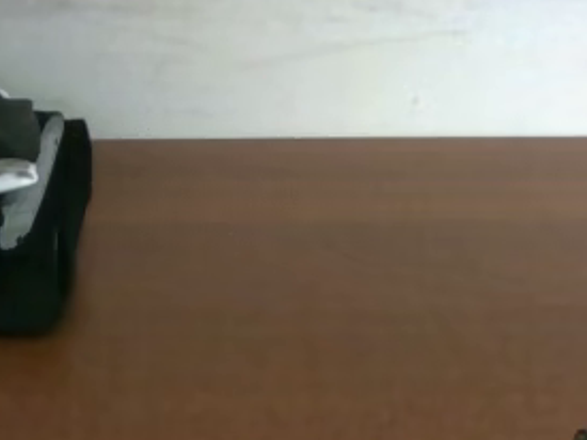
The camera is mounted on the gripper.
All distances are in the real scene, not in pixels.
[request] Judging from the image, how far is the point at x=509, y=28 from the point at x=442, y=197? A rough figure will do.
[reply] ~7 in.
[request] Which is the more faraway one, the point at x=199, y=253 or the point at x=509, y=28?
[reply] The point at x=509, y=28.
[request] How far into the scene is the point at x=442, y=197, counting from the camera? A rough figure will do.
[reply] ~21 in.
[request] What distance separates the point at x=137, y=52 from the camera? A rough figure will do.
[reply] ~23 in.
